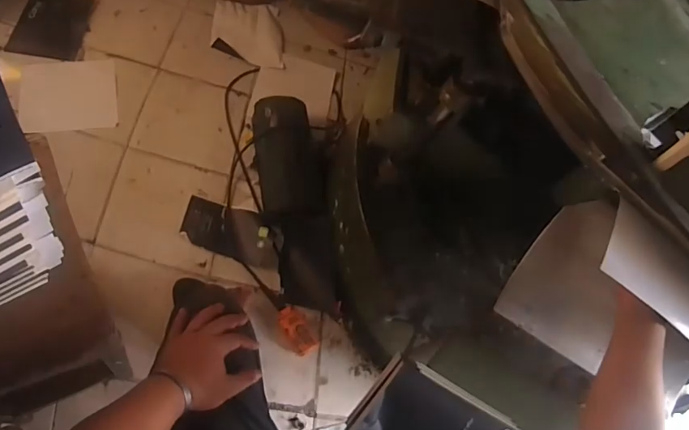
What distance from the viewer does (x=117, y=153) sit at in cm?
115.8

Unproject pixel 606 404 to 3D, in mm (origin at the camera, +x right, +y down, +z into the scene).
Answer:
(265, 206, 444)

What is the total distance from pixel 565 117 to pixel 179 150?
96.1cm

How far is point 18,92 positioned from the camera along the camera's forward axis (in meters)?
1.069

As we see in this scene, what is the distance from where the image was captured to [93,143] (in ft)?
3.741

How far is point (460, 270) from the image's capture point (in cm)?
111.3

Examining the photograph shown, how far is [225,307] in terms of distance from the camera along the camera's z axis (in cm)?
68.4

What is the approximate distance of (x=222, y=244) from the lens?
118.5 cm

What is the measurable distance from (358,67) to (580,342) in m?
1.159

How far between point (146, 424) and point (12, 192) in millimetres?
277

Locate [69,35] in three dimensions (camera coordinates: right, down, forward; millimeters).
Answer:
(-791, -483, 1208)

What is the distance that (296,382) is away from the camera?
1115mm

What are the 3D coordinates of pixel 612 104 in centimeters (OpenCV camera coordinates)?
(33.3, -13.0, 55.1)

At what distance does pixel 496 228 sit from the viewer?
3.724 feet

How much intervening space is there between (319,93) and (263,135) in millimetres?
282

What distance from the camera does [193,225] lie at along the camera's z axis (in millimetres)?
1176
